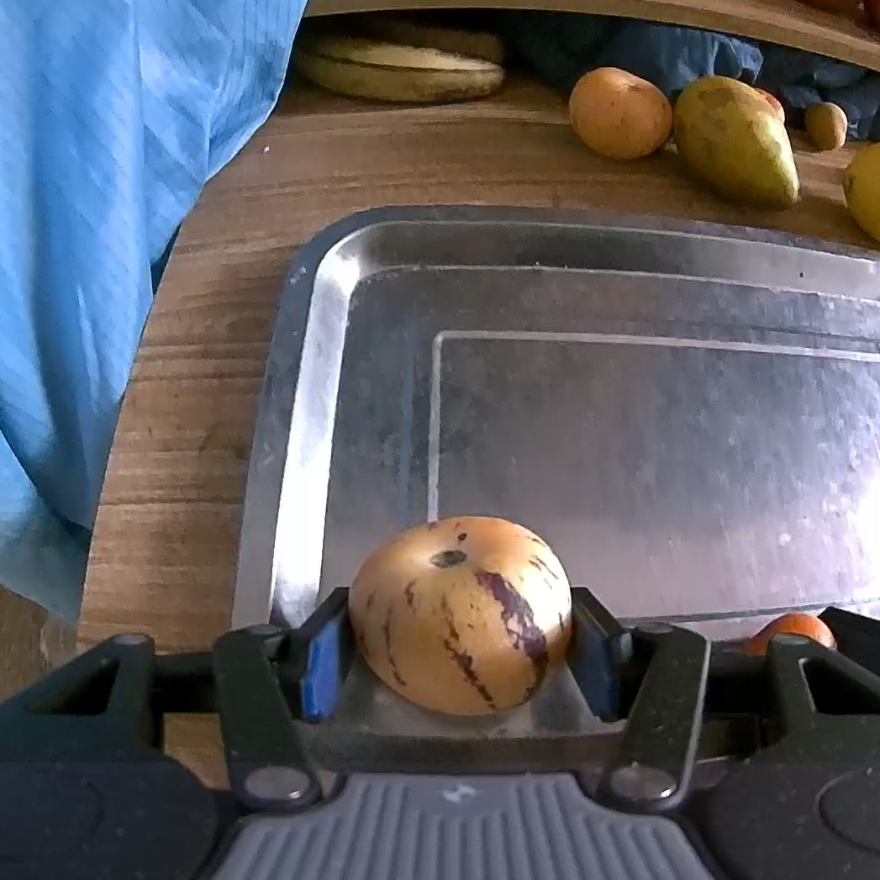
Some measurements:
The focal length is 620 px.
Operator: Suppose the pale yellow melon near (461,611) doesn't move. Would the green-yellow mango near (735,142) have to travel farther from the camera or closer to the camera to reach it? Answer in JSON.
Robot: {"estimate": "closer"}
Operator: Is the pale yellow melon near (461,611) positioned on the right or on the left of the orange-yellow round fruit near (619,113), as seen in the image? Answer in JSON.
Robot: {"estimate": "left"}
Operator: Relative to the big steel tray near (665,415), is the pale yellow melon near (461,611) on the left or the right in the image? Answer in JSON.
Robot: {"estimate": "left"}
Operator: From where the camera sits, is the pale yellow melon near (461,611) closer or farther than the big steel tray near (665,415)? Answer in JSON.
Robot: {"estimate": "closer"}
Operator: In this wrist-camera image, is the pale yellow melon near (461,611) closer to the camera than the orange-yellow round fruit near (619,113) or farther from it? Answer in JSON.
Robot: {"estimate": "closer"}
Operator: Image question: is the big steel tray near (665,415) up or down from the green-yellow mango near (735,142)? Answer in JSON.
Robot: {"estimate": "down"}
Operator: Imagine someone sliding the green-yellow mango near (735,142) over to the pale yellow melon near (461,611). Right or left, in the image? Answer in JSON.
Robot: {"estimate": "left"}
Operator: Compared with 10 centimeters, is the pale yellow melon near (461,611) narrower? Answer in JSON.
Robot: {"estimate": true}
